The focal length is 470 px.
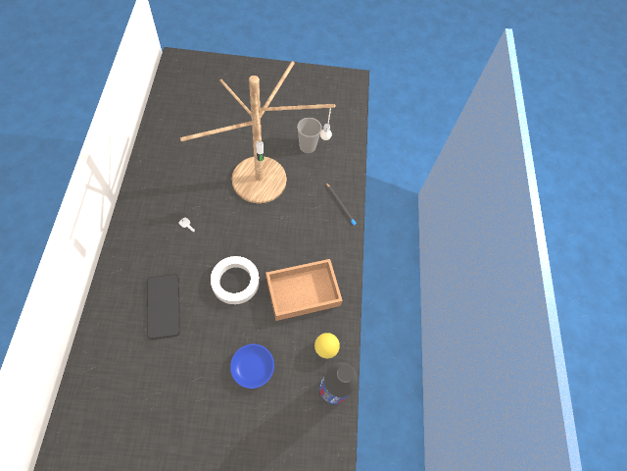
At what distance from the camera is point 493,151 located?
1.333 m

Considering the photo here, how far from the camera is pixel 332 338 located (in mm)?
1057

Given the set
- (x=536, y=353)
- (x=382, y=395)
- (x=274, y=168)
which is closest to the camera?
(x=536, y=353)

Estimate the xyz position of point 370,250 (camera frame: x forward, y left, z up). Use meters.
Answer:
(2.007, -0.244, -0.065)

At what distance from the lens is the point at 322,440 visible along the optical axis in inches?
39.78

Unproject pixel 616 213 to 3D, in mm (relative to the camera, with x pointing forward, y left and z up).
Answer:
(2185, -1406, 102)

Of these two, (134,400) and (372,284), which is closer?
(134,400)

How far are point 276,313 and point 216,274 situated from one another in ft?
0.589

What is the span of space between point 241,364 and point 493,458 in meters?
0.651

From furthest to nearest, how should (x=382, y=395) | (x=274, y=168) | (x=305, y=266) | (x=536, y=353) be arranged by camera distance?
(x=382, y=395)
(x=274, y=168)
(x=305, y=266)
(x=536, y=353)

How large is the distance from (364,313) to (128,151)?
1.066m

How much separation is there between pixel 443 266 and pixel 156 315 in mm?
1015

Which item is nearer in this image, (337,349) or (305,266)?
(337,349)

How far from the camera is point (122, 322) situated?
1.090 m

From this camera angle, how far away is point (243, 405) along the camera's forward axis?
1.029 meters

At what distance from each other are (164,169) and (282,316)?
529 millimetres

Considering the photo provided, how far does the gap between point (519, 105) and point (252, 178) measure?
72.1 cm

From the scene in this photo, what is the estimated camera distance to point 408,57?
2.533m

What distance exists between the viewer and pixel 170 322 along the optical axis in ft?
3.575

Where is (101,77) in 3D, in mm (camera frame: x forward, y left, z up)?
(2318, 1044, 778)

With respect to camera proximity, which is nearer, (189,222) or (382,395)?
(189,222)

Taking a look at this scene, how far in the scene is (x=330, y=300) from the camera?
1108 millimetres

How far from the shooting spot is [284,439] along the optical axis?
1.006m
